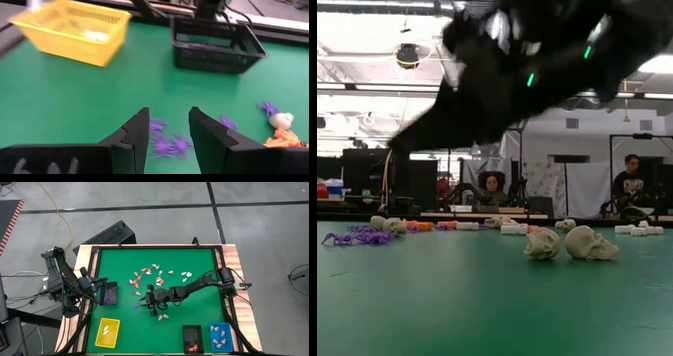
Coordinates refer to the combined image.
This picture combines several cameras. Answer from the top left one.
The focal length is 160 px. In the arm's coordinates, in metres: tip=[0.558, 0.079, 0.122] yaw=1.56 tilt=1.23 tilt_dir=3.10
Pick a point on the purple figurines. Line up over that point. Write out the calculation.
Purple figurines: at (166, 141)
Where the gripper would land: (156, 169)
Offset right in the image ≈ 0.012 m
Offset up in the image ≈ 0.031 m
Image right, in the arm's axes = (cos(yaw), sin(yaw)) = (cos(1.56), sin(1.56)) = (0.011, 1.000)
Image up, in the arm's axes = (-sin(yaw), cos(yaw)) = (-1.000, 0.011)
Move = offset right × image right + offset up × image up = 0.012 × (0.011, 1.000) + 0.031 × (-1.000, 0.011) = (-0.031, 0.012) m
Target = tip + move = (0.558, 0.079) + (-0.031, 0.012) = (0.527, 0.091) m
Distance to move = √((-0.031)² + 0.012²) = 0.033 m
Lined up before moving (within 0.02 m)? 0.033 ≥ 0.02, so no
